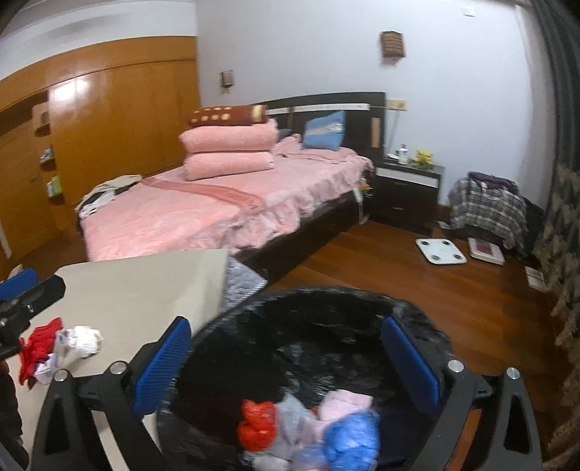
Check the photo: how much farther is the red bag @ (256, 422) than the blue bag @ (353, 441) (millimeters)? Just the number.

42

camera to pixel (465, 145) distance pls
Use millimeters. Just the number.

1355

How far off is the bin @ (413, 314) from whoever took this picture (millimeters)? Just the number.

259

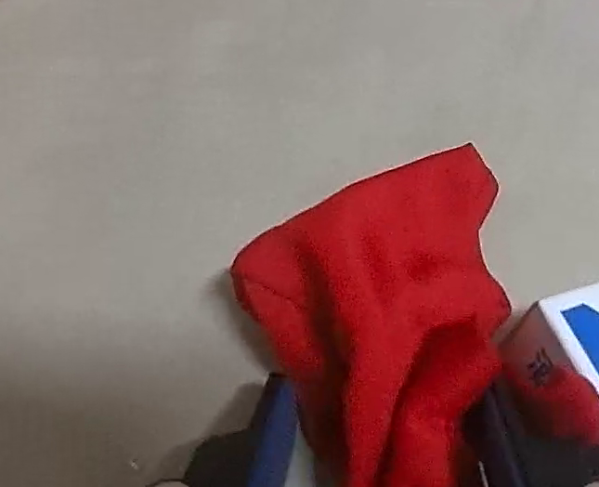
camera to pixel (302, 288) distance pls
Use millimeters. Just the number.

129

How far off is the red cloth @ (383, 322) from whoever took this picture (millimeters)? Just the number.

116

